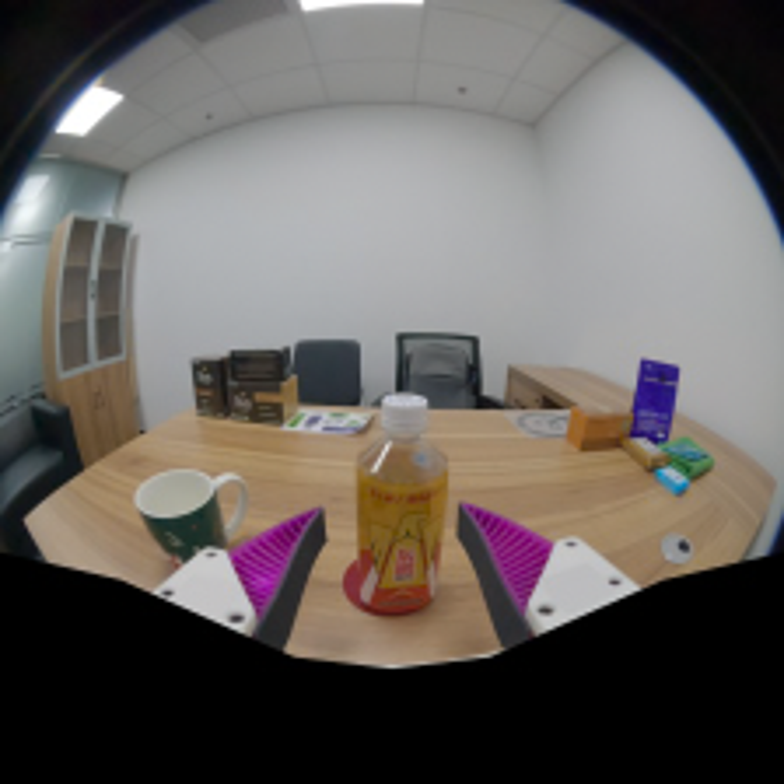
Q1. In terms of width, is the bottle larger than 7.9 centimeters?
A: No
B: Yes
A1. A

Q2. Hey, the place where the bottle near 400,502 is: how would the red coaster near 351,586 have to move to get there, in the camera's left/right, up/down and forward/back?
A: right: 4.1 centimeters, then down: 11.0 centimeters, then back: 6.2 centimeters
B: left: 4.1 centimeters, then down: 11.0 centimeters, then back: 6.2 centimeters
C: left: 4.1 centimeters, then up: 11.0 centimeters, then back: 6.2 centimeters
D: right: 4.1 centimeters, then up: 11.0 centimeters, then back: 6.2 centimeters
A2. D

